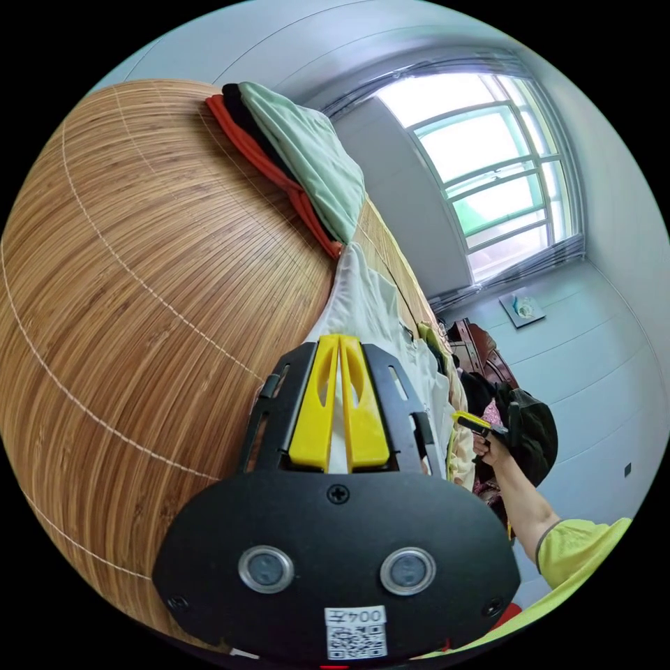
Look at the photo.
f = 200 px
Input: Depth of the spot at column 406, row 223 from the viewer in meters?
Output: about 1.88 m
Input: So how far away from us is the spot at column 411, row 232 in this picture in meters?
Output: about 1.94 m
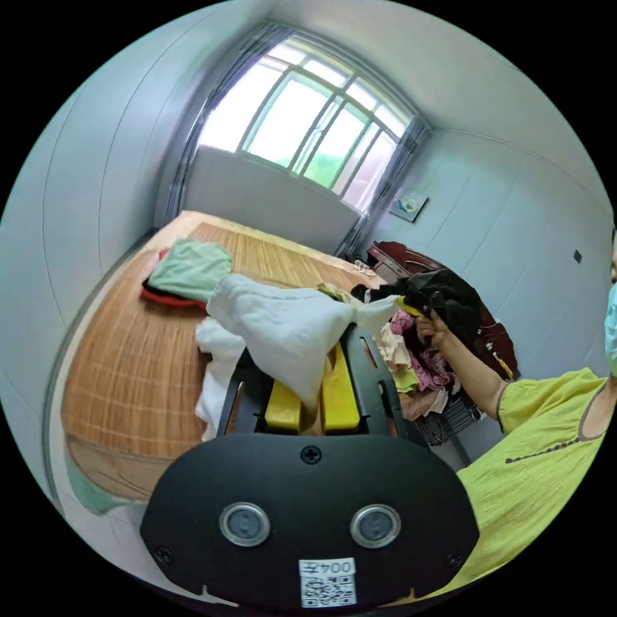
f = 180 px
Input: Depth of the spot at column 387, row 182 from the viewer in meters?
Output: about 2.24 m
Input: So how far away from us is the spot at column 385, row 175 in this picture in meters?
Output: about 2.17 m
